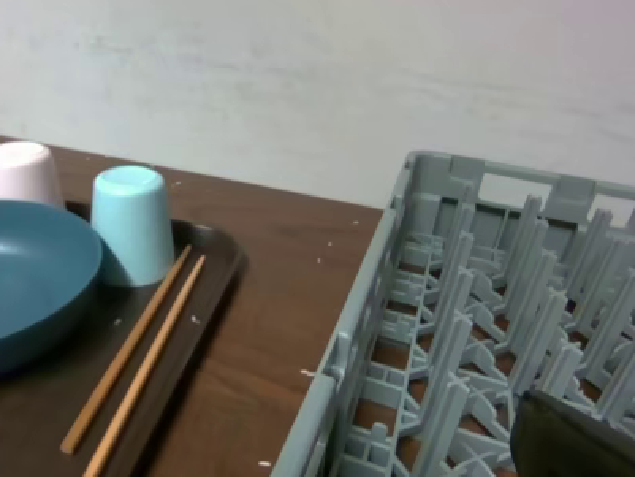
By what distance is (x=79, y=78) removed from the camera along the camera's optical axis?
642mm

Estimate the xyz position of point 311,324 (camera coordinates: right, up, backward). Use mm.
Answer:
(-6, -68, -410)

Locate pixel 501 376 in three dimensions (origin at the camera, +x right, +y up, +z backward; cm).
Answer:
(12.1, -9.2, -35.7)

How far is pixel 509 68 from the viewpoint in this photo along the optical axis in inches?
21.42

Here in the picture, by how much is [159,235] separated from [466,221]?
282 millimetres

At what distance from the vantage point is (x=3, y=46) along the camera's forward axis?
64.5 cm

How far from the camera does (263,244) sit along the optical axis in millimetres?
514

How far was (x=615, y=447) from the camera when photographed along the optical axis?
7.8 centimetres

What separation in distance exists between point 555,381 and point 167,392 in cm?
22.1

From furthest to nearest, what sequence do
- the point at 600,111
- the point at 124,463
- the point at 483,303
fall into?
1. the point at 600,111
2. the point at 483,303
3. the point at 124,463

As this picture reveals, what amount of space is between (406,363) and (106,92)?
0.517 metres

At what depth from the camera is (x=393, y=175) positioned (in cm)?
61.3

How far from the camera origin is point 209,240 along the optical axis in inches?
19.12

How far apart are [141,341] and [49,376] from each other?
0.066m

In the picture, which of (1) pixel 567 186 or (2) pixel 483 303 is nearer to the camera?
(2) pixel 483 303

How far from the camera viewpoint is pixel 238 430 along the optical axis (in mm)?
305

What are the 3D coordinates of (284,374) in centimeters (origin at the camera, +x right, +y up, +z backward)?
(-2.4, -9.5, -35.5)

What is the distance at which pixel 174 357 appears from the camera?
0.343m

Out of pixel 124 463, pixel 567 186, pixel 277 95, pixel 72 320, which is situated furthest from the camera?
pixel 277 95

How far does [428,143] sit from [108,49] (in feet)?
1.326

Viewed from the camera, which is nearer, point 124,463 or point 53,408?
point 124,463

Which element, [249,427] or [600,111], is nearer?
[249,427]

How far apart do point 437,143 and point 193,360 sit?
0.373 meters
